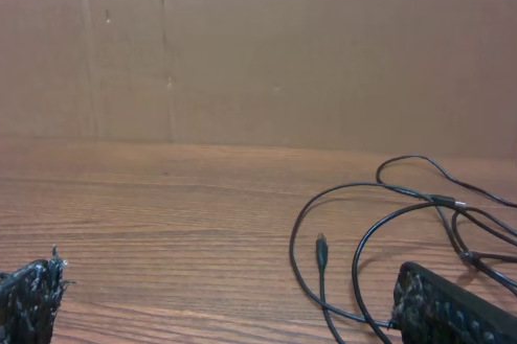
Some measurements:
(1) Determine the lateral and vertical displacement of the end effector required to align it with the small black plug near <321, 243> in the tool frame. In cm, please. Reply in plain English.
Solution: To center the small black plug near <321, 243> on the tool axis, the gripper moves 10 cm to the right and 18 cm down.
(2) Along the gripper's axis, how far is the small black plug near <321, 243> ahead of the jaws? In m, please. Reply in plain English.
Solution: The forward distance from the fingertips along the approach axis to the small black plug near <321, 243> is 0.23 m.
